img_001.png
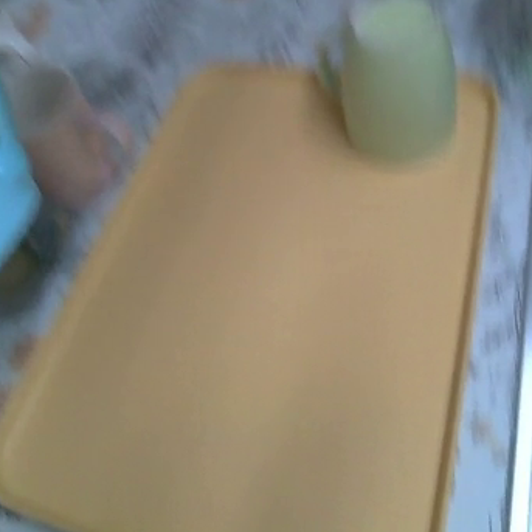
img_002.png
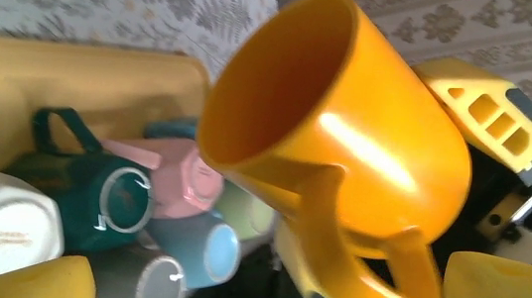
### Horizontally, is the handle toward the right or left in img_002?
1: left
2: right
1

